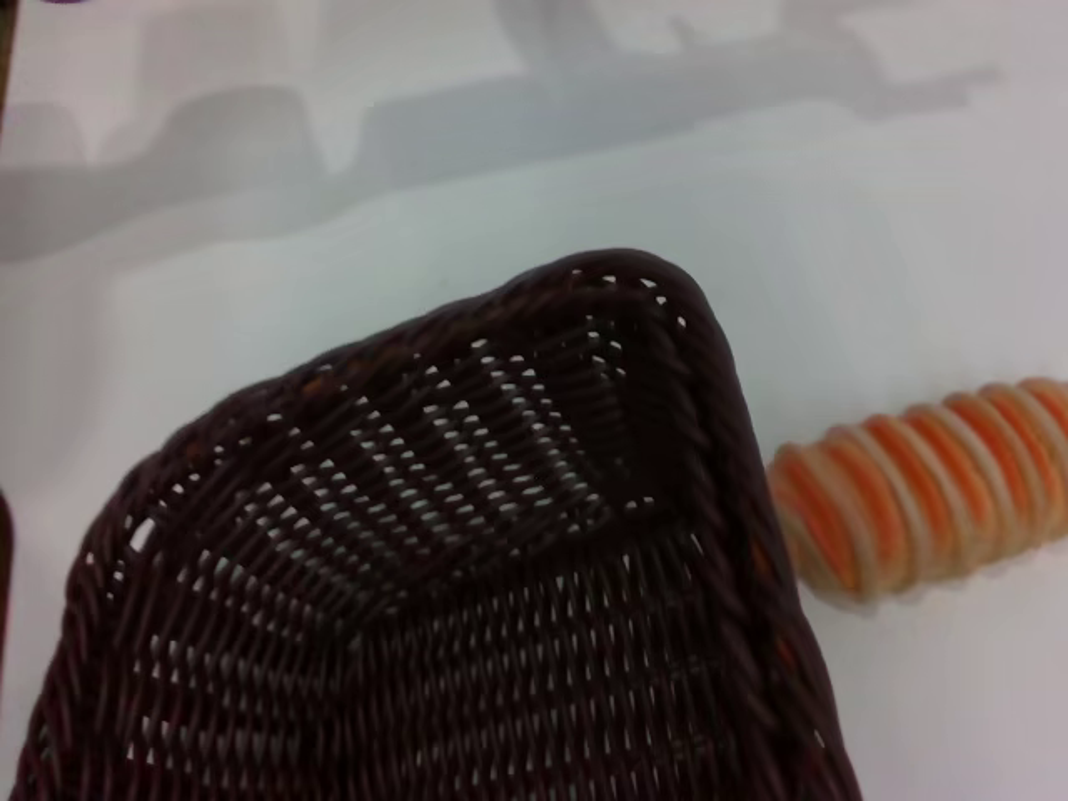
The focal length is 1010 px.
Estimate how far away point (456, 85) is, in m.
0.479
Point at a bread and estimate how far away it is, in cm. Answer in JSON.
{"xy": [918, 484], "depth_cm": 33.4}
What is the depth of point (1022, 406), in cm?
35.5
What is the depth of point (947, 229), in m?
0.448
